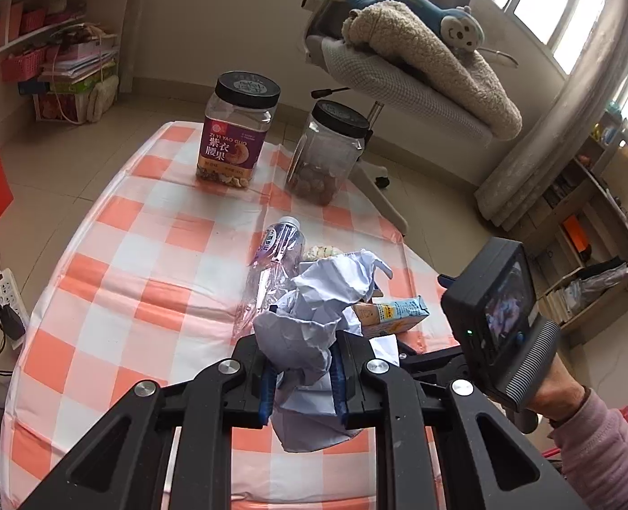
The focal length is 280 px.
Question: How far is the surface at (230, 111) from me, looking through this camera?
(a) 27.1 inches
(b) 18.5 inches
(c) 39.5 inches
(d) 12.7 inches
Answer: d

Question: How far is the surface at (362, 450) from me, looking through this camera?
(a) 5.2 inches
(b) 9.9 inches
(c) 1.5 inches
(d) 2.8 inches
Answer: b

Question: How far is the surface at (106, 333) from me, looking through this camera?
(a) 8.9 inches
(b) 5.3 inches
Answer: a

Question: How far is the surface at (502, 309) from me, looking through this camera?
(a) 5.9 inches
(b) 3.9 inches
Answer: a

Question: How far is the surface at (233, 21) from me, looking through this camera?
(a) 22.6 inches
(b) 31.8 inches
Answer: b

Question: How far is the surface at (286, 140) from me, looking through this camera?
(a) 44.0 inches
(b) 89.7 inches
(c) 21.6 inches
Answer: a

